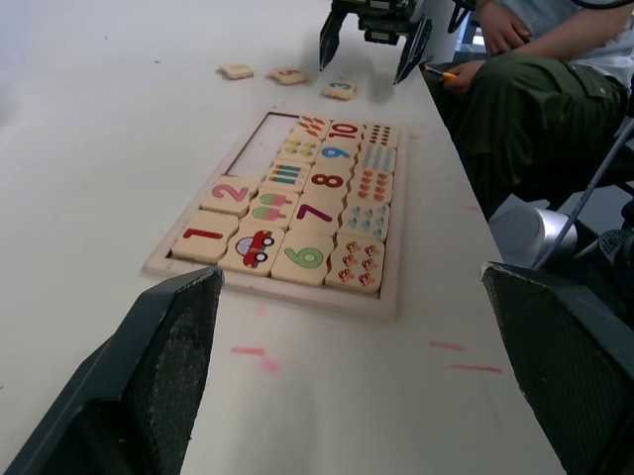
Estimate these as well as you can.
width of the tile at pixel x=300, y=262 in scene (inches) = 1.0
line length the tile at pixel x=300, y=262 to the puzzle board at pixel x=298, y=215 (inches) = 1.6
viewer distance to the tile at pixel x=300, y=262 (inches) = 8.0
